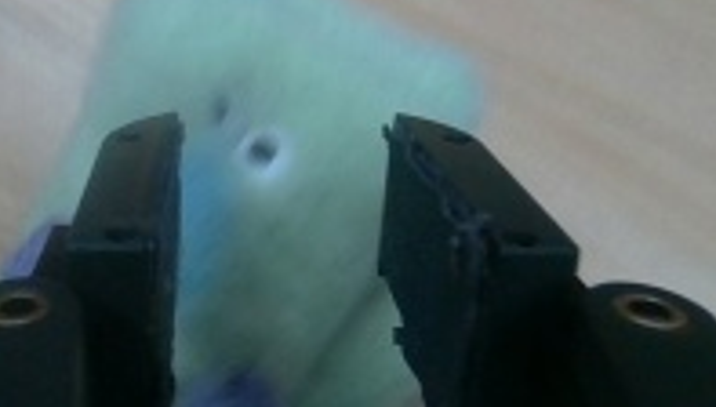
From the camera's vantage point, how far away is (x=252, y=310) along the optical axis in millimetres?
131

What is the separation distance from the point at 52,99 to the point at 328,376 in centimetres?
9.3

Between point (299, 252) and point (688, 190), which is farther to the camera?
point (688, 190)

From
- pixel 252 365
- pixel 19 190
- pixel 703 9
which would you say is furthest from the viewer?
pixel 703 9

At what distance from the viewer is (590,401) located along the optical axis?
7.2 cm

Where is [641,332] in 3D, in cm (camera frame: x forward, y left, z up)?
(7.3, -2.3, -1.1)

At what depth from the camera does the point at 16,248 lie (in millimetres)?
157

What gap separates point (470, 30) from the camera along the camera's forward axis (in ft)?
0.688

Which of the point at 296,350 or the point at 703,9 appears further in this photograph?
the point at 703,9

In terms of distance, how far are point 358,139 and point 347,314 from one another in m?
0.031

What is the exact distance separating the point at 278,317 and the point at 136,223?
6.0 centimetres

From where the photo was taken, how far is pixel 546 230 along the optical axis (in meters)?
0.082

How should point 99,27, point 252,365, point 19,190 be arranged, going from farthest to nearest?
point 99,27
point 19,190
point 252,365

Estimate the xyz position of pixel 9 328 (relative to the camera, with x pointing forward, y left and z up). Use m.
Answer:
(0.064, 0.030, -0.011)

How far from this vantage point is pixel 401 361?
0.148m

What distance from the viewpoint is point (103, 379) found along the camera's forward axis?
7.4 cm

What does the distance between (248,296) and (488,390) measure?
0.059m

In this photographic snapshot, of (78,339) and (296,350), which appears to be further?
(296,350)

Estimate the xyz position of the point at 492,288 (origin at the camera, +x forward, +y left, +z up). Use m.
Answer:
(0.079, -0.012, -0.008)

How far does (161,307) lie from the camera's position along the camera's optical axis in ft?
0.255

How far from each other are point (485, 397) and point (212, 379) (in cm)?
6.4

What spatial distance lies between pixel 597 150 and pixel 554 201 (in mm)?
19

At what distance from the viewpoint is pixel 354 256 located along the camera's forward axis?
0.453 ft
